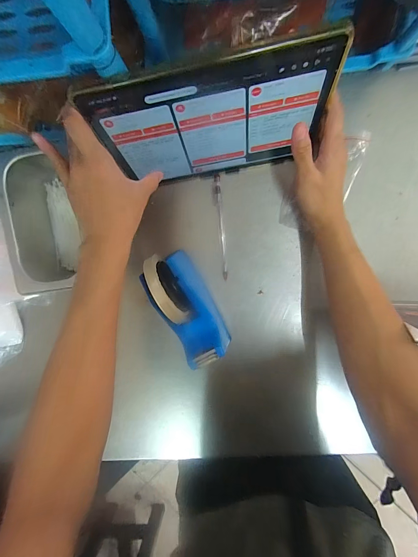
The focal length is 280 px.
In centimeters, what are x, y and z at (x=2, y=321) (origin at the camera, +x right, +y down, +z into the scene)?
(-32.4, 6.7, 43.9)

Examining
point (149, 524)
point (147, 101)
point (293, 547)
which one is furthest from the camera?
point (149, 524)

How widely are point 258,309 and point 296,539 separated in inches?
12.69

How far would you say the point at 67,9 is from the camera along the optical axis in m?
0.190

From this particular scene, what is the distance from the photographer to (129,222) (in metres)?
0.299

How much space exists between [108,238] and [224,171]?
19.8 cm

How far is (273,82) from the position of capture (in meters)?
0.270

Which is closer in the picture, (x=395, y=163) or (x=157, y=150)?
(x=157, y=150)

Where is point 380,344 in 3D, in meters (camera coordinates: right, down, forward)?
(0.180, 0.070, 0.294)

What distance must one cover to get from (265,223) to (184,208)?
0.133 m

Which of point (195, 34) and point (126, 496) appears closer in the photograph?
point (195, 34)

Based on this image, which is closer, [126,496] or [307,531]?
[307,531]

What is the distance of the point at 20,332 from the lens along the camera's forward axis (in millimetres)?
457

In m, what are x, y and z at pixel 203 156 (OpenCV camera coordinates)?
(-0.007, -0.160, 0.364)

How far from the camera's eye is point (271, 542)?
1.279 ft

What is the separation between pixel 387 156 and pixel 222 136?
0.786 feet

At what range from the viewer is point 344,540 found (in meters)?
0.386

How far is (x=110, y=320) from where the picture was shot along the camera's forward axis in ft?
0.976

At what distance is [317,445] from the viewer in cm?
42.0

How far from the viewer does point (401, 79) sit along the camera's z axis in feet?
1.227

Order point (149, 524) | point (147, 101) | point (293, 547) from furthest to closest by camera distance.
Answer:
point (149, 524), point (293, 547), point (147, 101)

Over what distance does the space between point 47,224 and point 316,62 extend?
1.261 feet

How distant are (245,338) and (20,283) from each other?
1.049 ft
